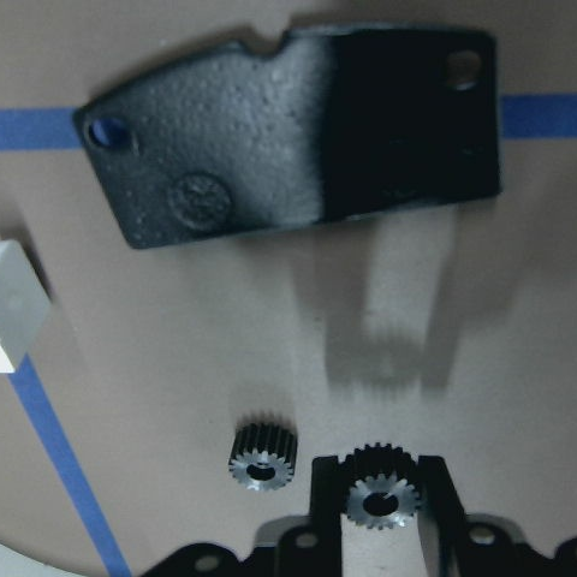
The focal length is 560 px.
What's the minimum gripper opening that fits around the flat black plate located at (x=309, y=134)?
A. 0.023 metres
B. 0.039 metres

B.

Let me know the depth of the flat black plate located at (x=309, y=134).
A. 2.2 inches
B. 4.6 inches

B.

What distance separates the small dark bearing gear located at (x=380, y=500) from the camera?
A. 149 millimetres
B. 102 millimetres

A.

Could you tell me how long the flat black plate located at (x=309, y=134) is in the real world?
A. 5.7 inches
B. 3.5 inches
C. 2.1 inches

B.

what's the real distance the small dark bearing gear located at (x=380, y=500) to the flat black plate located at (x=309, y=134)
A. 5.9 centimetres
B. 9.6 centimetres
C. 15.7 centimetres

B.

